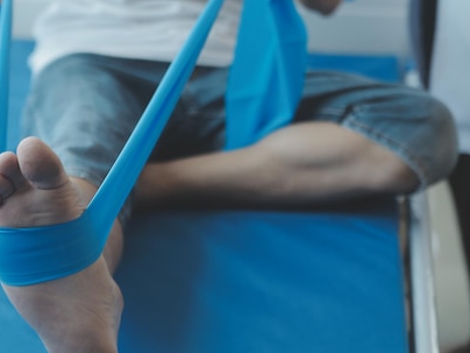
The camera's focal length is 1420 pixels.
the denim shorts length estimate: 0.72 m
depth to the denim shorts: 2.49 m
